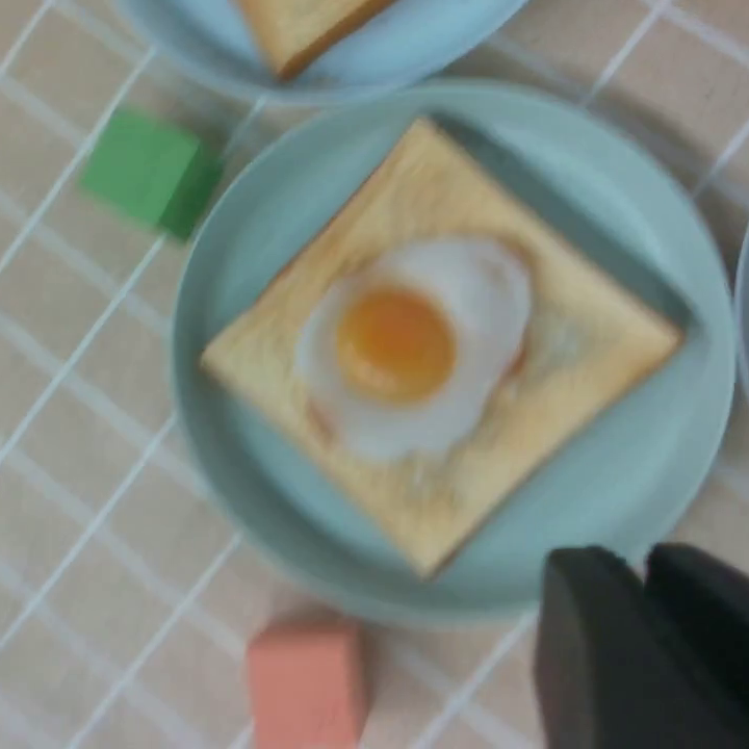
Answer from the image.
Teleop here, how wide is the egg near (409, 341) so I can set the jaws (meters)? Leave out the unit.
0.066
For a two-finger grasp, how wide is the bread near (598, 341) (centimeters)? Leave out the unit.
10.8
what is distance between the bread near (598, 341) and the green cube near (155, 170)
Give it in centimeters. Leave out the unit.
16.1
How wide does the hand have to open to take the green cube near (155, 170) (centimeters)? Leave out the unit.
4.6
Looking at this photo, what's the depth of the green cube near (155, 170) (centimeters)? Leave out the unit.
33.2
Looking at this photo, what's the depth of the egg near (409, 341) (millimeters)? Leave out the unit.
320
